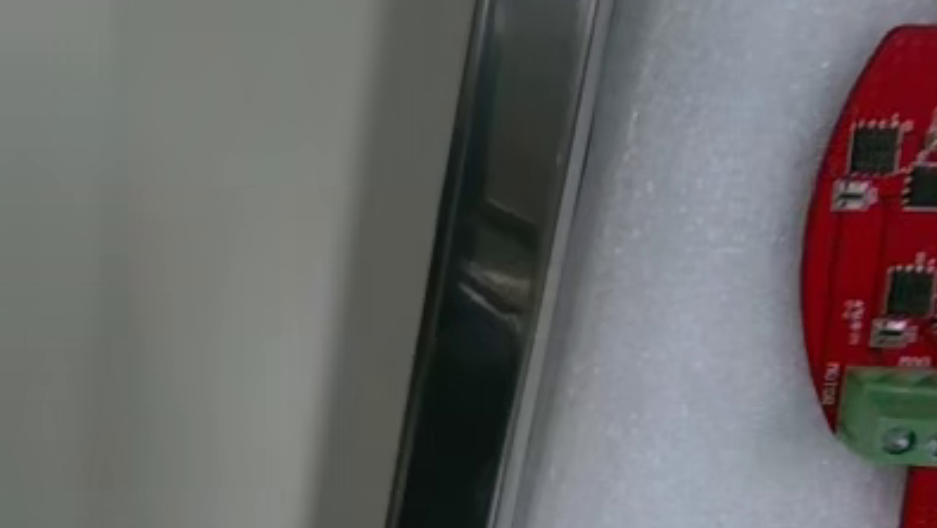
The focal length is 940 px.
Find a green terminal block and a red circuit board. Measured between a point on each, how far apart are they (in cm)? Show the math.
Green terminal block: at (928, 419), depth ≈ 11.6 cm
Red circuit board: at (883, 255), depth ≈ 11.7 cm
Gap in the image plane ≈ 2.1 cm
Depth gap = 11.7 - 11.6 = 0.1 cm
Straight-line distance = sqrt(gap in the image plane^2 + depth gap^2) = sqrt(2.1^2 + 0.1^2) = 2.1 cm
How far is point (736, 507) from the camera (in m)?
0.13
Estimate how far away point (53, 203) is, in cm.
12.5
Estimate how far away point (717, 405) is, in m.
0.13
